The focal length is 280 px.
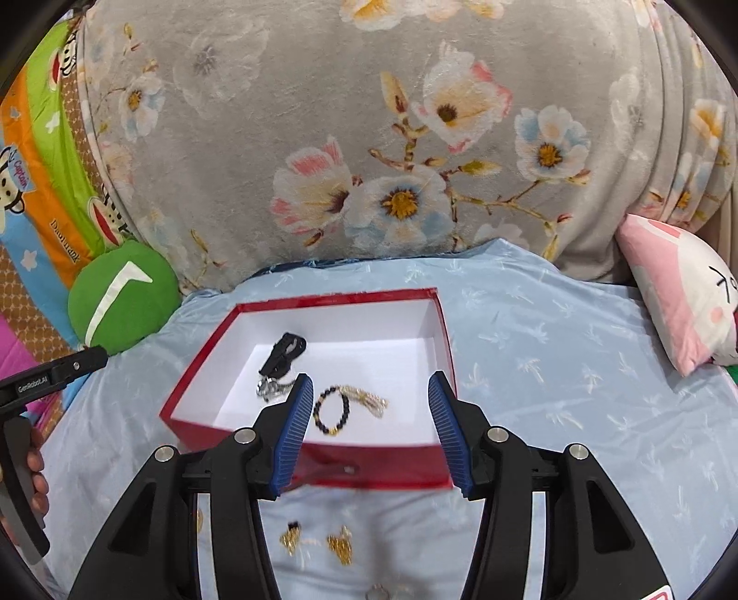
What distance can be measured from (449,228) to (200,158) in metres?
0.536

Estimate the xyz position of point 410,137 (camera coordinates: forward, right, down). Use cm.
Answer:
(42.0, 6.7, -29.3)

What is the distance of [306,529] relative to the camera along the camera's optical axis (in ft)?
0.717

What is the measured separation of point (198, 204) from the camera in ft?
1.699

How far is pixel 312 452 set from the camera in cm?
22.2

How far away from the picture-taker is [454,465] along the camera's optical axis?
7.6cm

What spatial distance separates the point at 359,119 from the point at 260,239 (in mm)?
334

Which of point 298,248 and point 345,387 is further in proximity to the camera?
point 298,248

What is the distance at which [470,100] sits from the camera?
0.361m

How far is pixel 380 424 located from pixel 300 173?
1.443ft

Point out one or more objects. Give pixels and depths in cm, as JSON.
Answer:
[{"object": "red box", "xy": [318, 471], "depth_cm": 22.6}]

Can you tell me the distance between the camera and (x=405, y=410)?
0.337 metres

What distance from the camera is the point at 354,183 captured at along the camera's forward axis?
492mm

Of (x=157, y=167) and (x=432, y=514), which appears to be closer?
(x=432, y=514)

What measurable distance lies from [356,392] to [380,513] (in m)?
0.166

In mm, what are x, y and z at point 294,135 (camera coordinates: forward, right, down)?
(418, -133, -304)

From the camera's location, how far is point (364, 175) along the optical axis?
48.0 cm

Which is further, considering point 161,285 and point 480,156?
point 161,285
